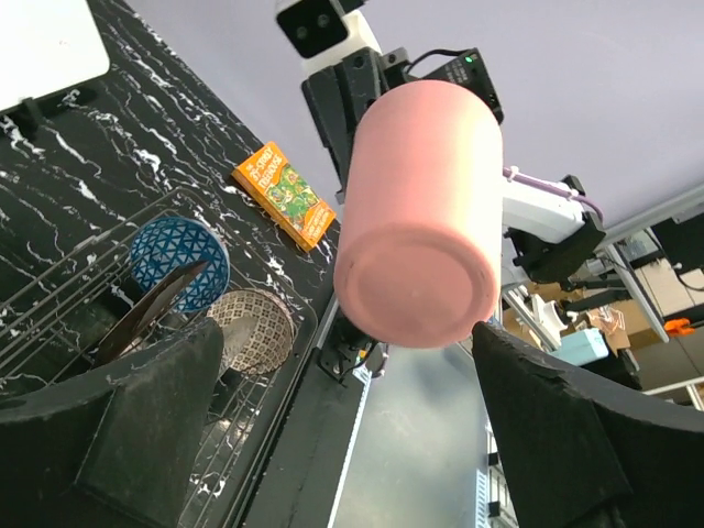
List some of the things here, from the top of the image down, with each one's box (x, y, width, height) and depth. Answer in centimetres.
1. orange card game box: [233, 142, 103, 110], 79.7 cm
2. metal dish rack: [0, 189, 318, 339], 44.4 cm
3. blue patterned cup: [130, 217, 100, 95], 50.6 cm
4. beige patterned cup: [208, 289, 87, 86], 52.8 cm
5. cardboard box: [613, 299, 49, 51], 422.6 cm
6. cardboard box: [586, 306, 44, 48], 421.7 cm
7. light blue box: [553, 328, 56, 38], 356.0 cm

